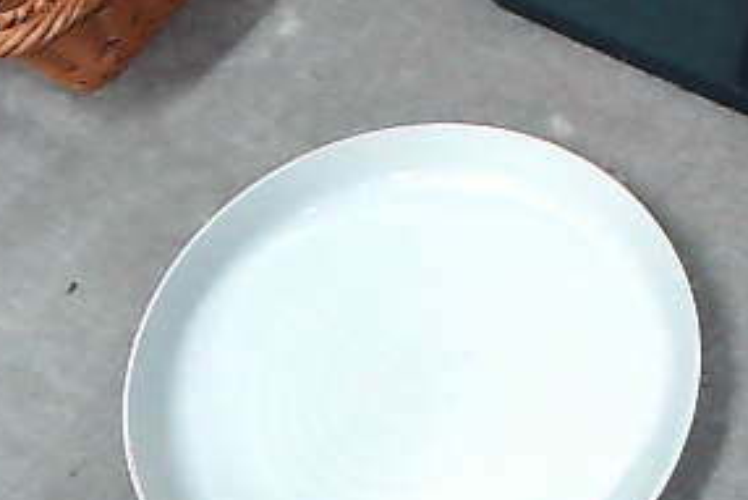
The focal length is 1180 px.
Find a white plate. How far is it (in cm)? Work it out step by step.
Location: (409, 399)
Edges: (126, 386), (697, 386)
Apparent size = 697 - 126 = 571 px
Physical size ≈ 18.4 cm
Depth = focal length * physical size / apparent size = 1180 * 18.4 / 571 = 38.0 cm
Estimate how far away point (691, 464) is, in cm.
35.4
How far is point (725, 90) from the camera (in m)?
0.400
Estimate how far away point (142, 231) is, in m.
0.446
